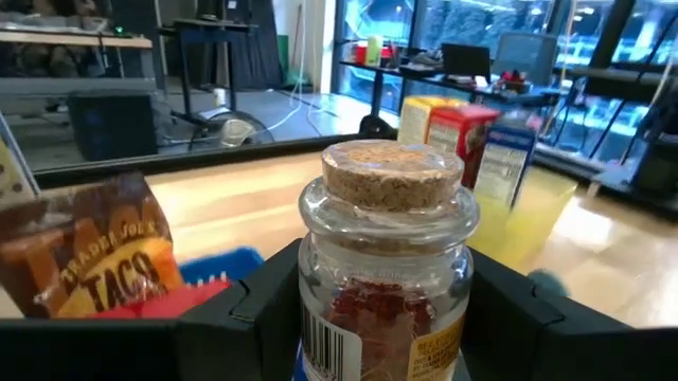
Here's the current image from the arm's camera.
Distance from the jaw tips to the brown packet along the approach axis? No need to be exact.
3 centimetres.
Sideways move to line up with the brown packet, please. No need to be exact.
Left by 12 centimetres.
